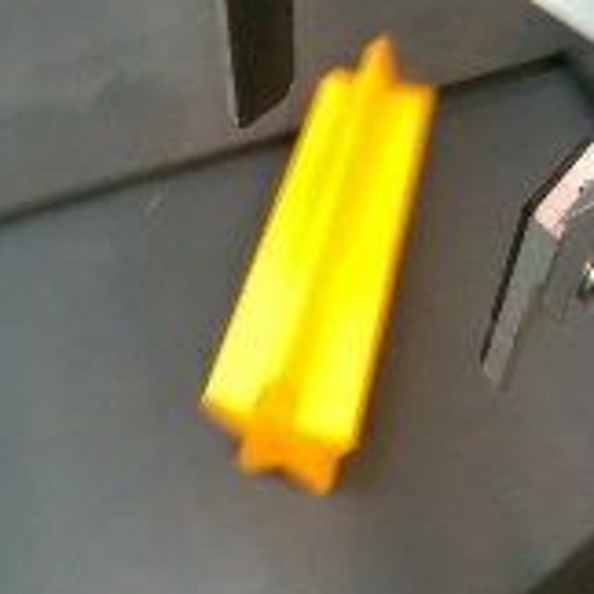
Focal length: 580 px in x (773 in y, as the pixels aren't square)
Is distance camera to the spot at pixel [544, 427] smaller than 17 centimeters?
no
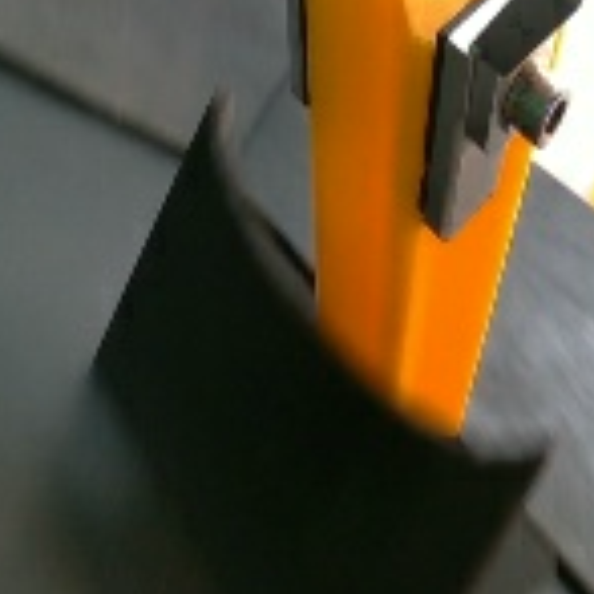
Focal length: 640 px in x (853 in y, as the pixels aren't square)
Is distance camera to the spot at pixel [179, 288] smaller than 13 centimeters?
no
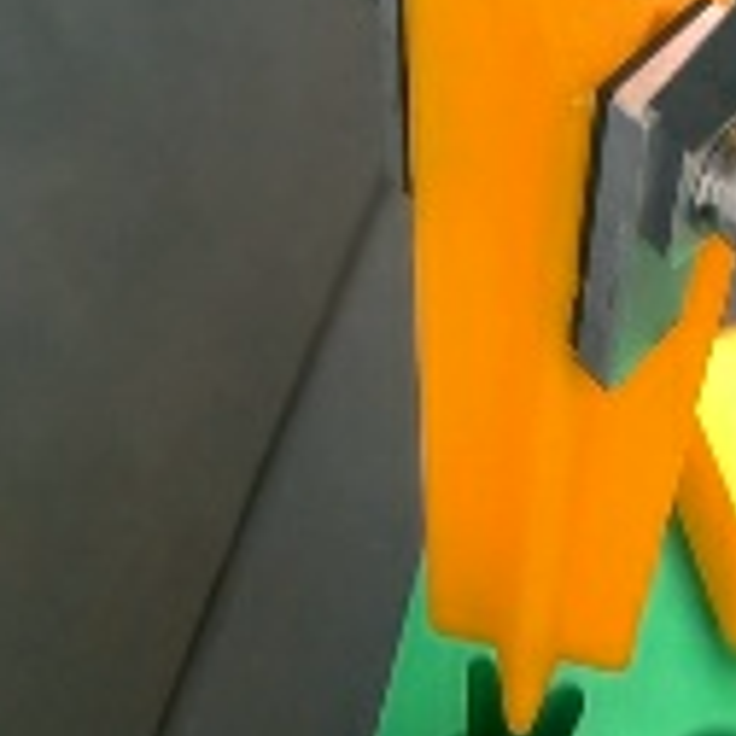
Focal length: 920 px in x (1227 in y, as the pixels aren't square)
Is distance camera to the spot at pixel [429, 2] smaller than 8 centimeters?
no
